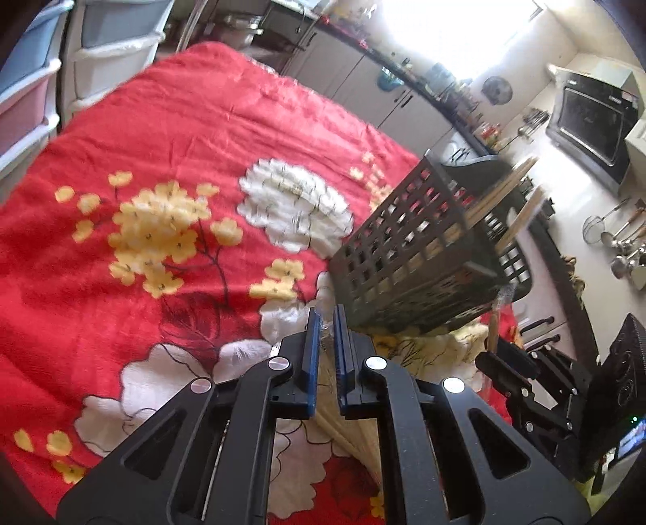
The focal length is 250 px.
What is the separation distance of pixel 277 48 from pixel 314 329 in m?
1.747

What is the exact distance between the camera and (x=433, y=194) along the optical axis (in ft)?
0.427

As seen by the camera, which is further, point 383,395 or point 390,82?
point 390,82

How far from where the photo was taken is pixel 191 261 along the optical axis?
146 millimetres

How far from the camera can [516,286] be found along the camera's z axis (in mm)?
178

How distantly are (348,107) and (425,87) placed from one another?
0.785 m

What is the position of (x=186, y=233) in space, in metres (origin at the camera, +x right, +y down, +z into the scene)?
(-0.090, -0.016, 0.148)

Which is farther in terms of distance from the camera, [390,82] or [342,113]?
[390,82]

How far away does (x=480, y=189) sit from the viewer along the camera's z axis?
0.164 meters

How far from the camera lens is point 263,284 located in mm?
164

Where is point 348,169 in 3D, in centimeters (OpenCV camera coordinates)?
(3.3, -11.3, 30.4)

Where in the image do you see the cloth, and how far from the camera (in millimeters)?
(194, 133), 195 millimeters

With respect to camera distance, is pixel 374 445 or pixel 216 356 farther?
pixel 374 445

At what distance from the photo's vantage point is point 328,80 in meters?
1.472

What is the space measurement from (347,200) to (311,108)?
0.234 metres

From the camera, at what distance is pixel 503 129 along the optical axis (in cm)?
165.8

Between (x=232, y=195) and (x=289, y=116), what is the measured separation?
0.202m

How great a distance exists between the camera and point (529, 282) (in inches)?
7.56
